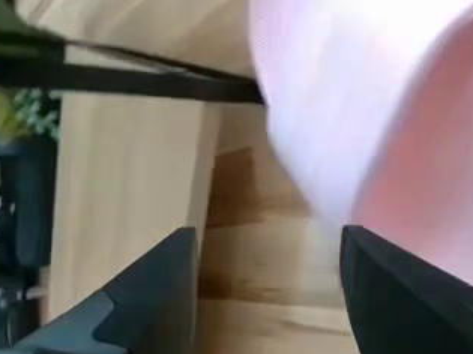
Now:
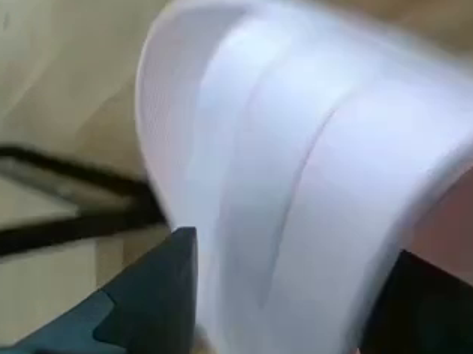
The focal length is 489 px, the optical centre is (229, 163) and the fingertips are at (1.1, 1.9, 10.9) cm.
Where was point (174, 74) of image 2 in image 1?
out of view
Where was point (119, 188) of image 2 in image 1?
[218, 76]
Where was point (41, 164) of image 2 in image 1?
[149, 58]
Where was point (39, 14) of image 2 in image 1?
out of view
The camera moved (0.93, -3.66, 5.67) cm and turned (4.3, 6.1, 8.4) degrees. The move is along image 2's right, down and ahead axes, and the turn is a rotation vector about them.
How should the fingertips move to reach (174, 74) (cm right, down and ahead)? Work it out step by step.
Match in image 1: out of view, so can't triangulate
Depth by eye: about 15.9 cm
Right of the camera = (x - centre x) * depth / focal length = (174 - 229) * 15.9 / 489 = -1.8 cm
Down from the camera = (y - centre y) * depth / focal length = (74 - 163) * 15.9 / 489 = -2.9 cm
From the fingertips = (right, down, depth) - fingertips = (-1.8, -2.9, 15.9) - (1.1, 1.9, 10.9) = (-2.9, -4.8, 5.0) cm
Would closing now pinch that exact spot? no
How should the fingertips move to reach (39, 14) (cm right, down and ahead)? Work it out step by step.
Match in image 1: out of view, so can't triangulate
Depth by eye: about 29.6 cm
Right of the camera = (x - centre x) * depth / focal length = (39 - 229) * 29.6 / 489 = -11.5 cm
Down from the camera = (y - centre y) * depth / focal length = (14 - 163) * 29.6 / 489 = -9.0 cm
From the fingertips = (right, down, depth) - fingertips = (-11.5, -9.0, 29.6) - (1.1, 1.9, 10.9) = (-12.6, -10.9, 18.7) cm
Would closing now pinch that exact spot? no
